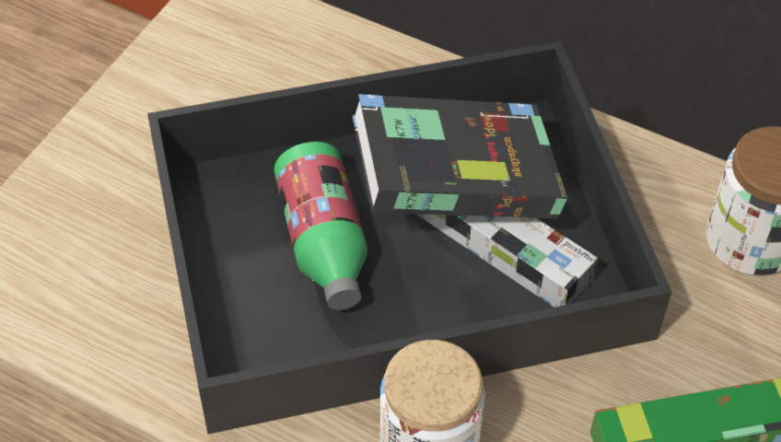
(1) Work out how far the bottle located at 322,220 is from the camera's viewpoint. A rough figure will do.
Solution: The bottle located at 322,220 sits 1.2 metres from the camera.
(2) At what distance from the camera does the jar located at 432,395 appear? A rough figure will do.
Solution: In this image, the depth of the jar located at 432,395 is roughly 1.1 metres.
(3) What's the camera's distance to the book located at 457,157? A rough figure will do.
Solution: Looking through the camera, the book located at 457,157 is about 1.2 metres away.
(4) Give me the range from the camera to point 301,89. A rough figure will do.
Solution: The distance between the lens and point 301,89 is 1.3 metres.
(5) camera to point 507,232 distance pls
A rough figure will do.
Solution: Along the camera's viewing axis, point 507,232 is 1.2 metres out.
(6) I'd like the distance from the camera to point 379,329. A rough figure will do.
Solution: As far as I can tell, point 379,329 is 1.2 metres from the camera.
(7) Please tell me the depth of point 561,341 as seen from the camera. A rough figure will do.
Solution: In this image, the depth of point 561,341 is roughly 1.2 metres.
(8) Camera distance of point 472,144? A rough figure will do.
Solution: Point 472,144 has a depth from the camera of 1.2 metres.
